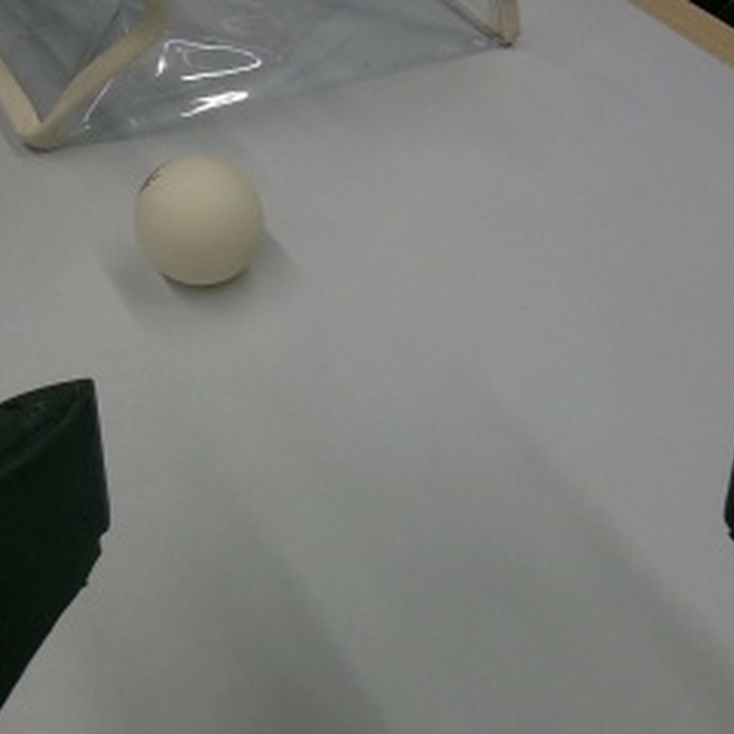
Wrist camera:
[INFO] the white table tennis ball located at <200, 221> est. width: 4 centimetres
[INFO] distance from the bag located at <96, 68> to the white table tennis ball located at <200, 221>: 9 centimetres
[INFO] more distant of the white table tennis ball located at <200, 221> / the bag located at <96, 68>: The bag
